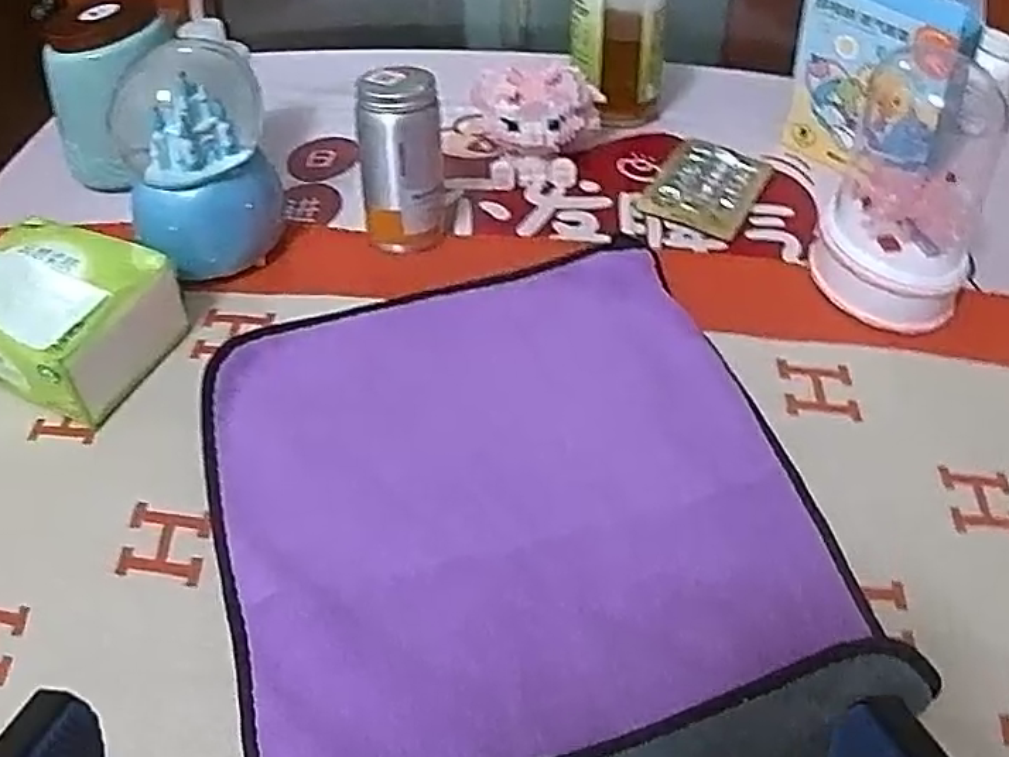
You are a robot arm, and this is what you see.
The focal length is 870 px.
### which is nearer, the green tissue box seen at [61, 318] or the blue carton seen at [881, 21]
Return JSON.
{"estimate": "green tissue box"}

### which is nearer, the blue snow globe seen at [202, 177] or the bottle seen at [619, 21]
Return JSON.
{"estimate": "blue snow globe"}

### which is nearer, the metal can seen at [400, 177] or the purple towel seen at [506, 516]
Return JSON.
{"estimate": "purple towel"}

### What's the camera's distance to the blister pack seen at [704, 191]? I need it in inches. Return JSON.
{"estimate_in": 23.0}

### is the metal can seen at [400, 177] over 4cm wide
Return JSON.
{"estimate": true}

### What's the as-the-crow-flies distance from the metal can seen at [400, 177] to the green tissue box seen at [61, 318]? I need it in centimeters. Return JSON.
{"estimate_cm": 21.8}

